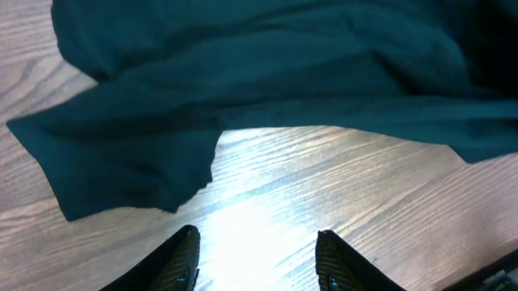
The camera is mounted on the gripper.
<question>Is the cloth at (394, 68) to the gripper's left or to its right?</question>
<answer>right</answer>
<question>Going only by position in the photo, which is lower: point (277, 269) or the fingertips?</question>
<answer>point (277, 269)</answer>
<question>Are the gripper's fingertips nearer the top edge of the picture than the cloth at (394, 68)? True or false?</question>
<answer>false</answer>
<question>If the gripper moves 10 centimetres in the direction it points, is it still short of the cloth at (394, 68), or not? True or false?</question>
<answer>true</answer>
